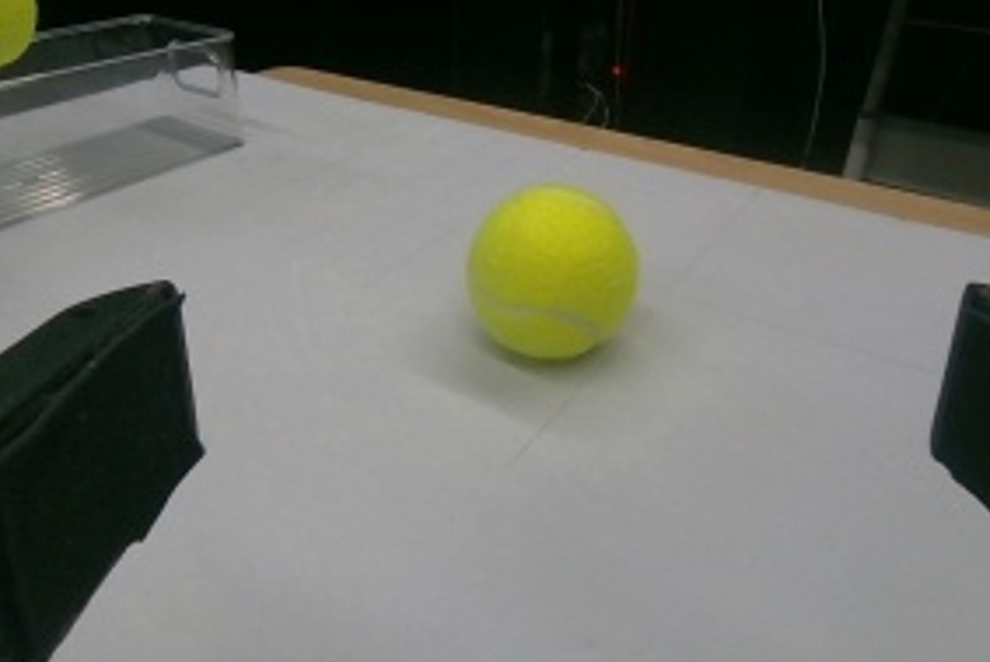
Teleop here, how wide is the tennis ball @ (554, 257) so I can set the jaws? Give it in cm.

Approximately 6.2 cm.

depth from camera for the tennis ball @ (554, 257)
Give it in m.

Approximately 0.266 m.

